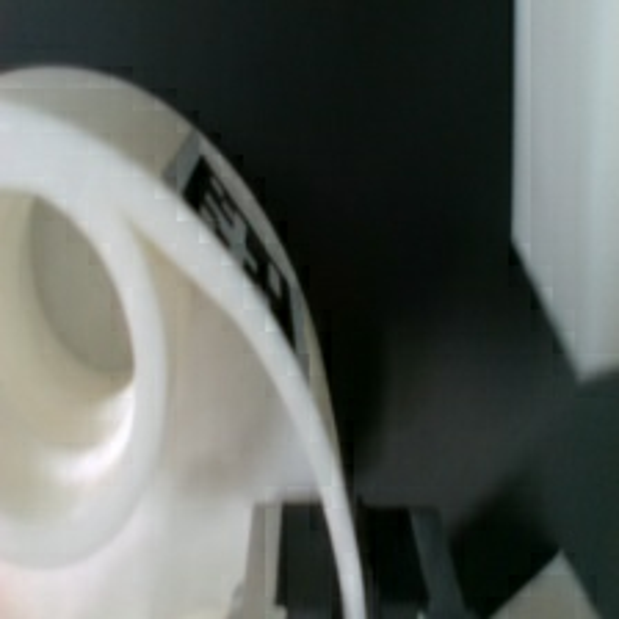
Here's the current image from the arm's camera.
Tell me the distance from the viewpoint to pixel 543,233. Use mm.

Approximately 70 mm.

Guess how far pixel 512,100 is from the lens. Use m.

0.084 m.

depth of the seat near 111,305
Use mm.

79 mm from the camera.

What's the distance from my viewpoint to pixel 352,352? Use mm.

Close to 91 mm.

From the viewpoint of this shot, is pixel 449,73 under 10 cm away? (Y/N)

Y

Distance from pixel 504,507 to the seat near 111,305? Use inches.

Roughly 3.5 in.

